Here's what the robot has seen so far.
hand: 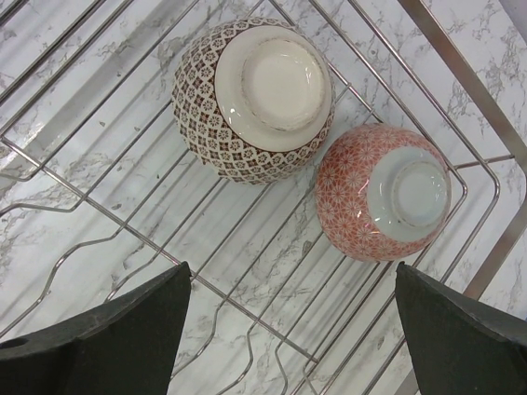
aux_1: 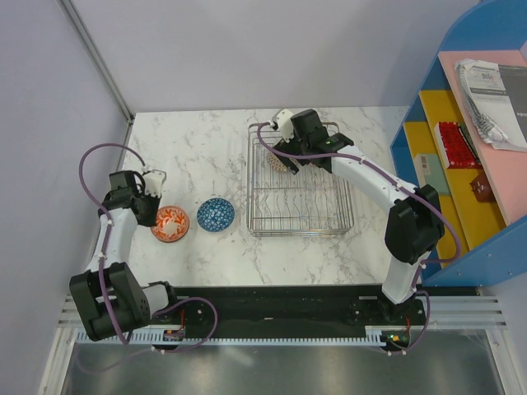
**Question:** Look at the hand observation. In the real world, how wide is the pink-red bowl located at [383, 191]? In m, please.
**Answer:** 0.099 m.

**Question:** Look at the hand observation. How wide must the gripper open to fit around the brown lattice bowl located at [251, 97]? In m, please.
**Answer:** 0.104 m.

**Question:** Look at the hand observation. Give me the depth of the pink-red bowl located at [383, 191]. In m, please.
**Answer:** 0.256 m.

